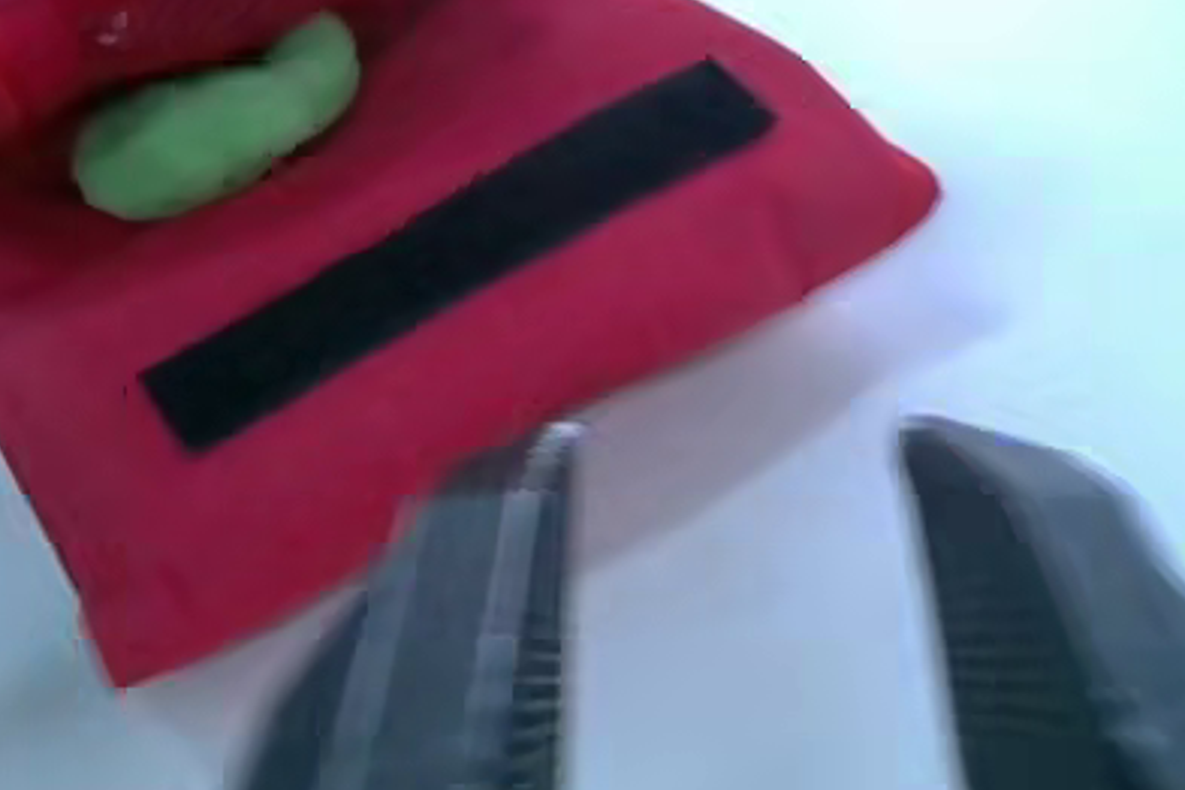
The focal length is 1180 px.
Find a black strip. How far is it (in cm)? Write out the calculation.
Position in the image: (673, 128)
Endpoints: (164, 415), (744, 87)
Apparent size = √((744 − 164)² + (415 − 87)²) = 666 px
Actual size ≈ 12.7 cm
Depth = focal length × actual size ÷ apparent size = 1180 × 12.7 ÷ 666 = 22.5 cm
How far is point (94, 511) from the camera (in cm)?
19.3
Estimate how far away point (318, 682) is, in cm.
6.4
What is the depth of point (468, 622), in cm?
6.6
